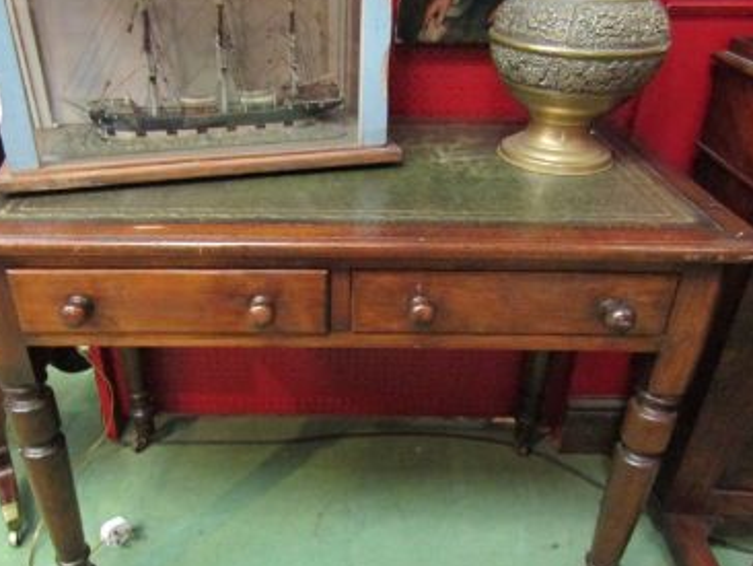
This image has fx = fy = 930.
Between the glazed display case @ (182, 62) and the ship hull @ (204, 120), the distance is 7.7 cm.
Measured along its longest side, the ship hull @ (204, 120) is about 31.0 cm.
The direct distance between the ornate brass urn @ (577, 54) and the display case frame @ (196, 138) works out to 47.3 cm.
